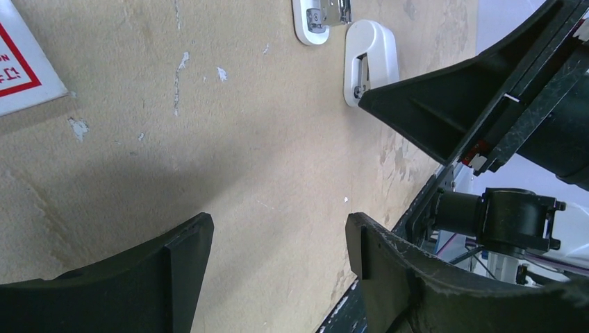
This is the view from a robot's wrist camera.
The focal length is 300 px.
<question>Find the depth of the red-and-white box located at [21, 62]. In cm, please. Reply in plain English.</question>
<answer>It's roughly 8.6 centimeters from the lens.</answer>
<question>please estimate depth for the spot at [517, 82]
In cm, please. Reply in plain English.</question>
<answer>It's about 15.9 centimeters away.</answer>
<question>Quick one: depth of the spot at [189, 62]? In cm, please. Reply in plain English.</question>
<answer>Maybe 14.2 centimeters.</answer>
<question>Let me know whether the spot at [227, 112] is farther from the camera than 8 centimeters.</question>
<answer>Yes.</answer>
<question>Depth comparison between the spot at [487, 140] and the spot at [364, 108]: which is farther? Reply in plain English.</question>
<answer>It would be the spot at [364, 108].</answer>
